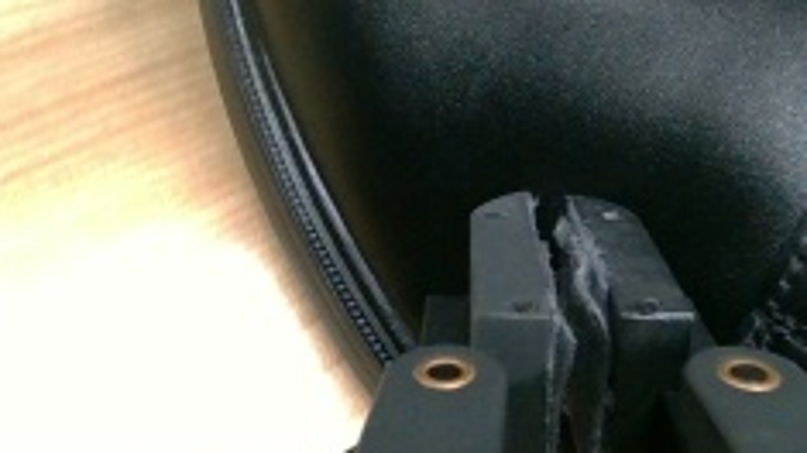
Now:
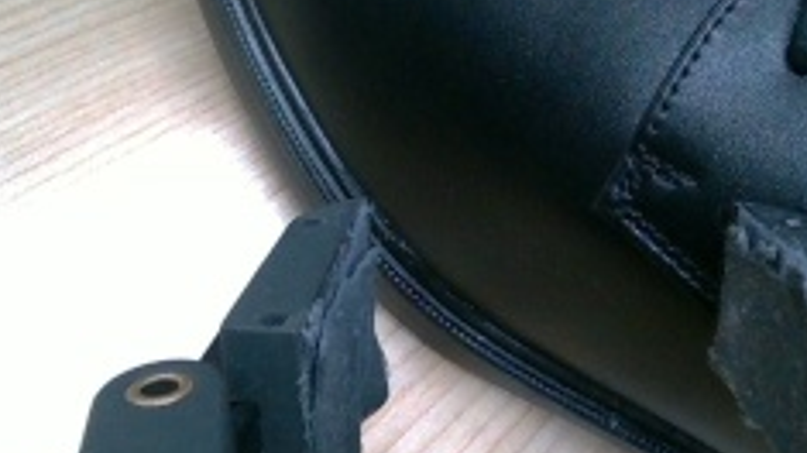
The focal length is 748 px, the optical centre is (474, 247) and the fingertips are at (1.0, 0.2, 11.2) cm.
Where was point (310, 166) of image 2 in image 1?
[352, 307]
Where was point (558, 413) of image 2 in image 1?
out of view
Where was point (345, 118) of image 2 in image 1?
[395, 255]
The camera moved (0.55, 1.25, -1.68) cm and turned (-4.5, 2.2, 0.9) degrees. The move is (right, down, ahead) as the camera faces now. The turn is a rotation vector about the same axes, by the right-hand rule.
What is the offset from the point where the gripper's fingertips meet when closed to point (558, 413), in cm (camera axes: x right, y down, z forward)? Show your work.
Same point in image 1: out of view, so can't triangulate
Depth ≈ 14.5 cm
Right of the camera = (x − centre x) × depth / focal length = (558 − 474) × 14.5 / 748 = 1.6 cm
Down from the camera = (y − centre y) × depth / focal length = (413 − 247) × 14.5 / 748 = 3.2 cm
From the fingertips = (right, down, depth) − fingertips = (1.6, 3.2, 14.5) − (1.0, 0.2, 11.2) = (0.6, 3.0, 3.3) cm
Is that point where the fingertips would close? no
